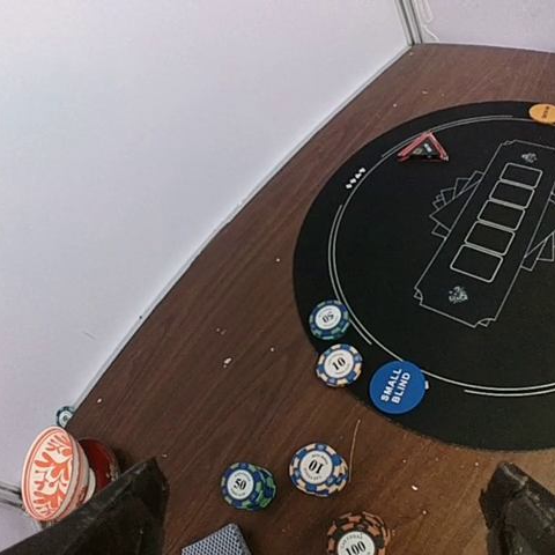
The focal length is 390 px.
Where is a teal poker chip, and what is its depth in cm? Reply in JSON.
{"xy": [328, 318], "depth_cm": 38.0}
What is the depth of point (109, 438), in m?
0.410
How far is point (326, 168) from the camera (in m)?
0.551
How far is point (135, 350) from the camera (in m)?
0.481
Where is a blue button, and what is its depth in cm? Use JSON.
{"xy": [398, 382], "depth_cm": 32.3}
